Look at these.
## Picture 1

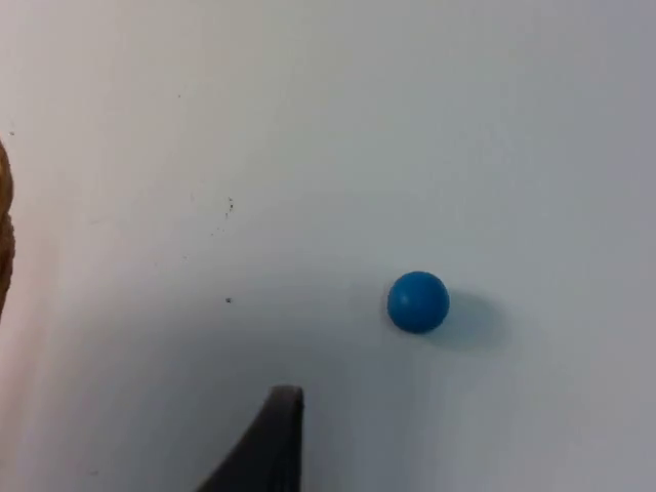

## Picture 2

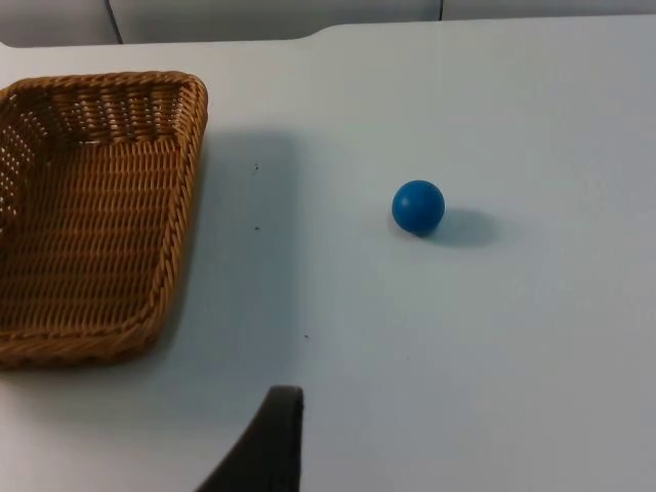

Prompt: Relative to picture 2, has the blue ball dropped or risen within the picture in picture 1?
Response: Dropped.

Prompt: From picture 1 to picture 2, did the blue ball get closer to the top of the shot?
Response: Yes.

